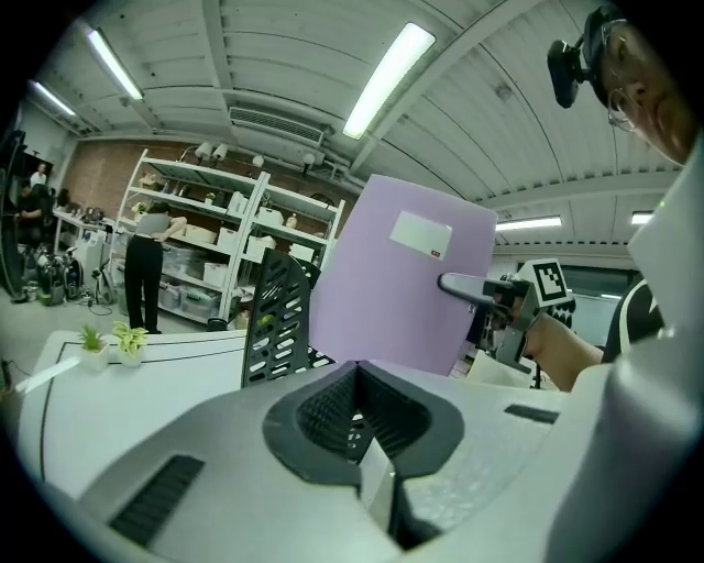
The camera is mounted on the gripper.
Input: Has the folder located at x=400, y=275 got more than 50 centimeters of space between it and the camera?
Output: No.
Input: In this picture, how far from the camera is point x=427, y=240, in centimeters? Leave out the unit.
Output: 24.7
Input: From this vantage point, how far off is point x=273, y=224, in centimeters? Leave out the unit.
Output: 177.1
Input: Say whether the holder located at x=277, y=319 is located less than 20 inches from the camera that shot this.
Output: Yes.
